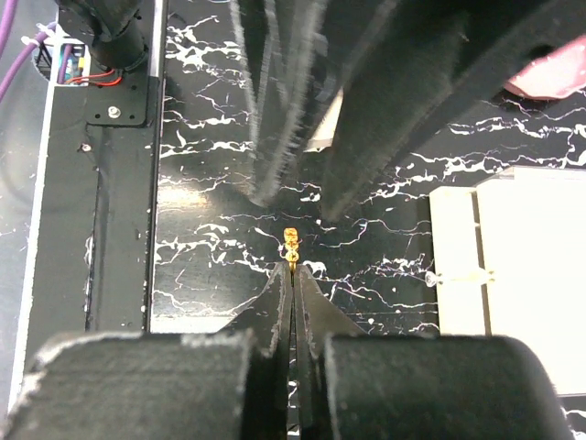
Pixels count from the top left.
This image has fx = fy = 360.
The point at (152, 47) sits 46.5cm from the camera.
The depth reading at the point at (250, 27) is 11.5cm.
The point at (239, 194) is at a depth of 44.5cm.
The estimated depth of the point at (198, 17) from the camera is 48.5cm.
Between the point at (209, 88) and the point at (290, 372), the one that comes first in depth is the point at (290, 372).
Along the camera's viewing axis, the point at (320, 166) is 46.5cm out.
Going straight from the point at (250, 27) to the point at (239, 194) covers 33.6cm.
